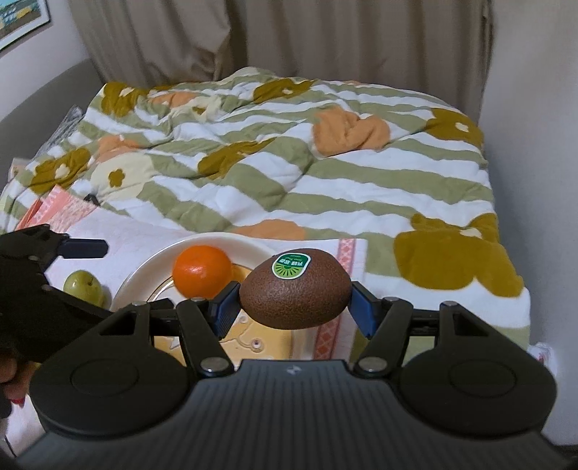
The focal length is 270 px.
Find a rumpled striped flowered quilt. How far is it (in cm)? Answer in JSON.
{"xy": [289, 163], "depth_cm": 64.0}
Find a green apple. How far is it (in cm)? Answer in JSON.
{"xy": [84, 286], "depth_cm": 22.8}
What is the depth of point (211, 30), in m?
0.939
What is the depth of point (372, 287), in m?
0.367
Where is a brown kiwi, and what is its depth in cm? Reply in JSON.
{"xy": [294, 289], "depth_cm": 11.7}
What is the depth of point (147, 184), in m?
0.699
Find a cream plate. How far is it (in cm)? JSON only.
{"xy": [145, 275], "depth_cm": 24.9}
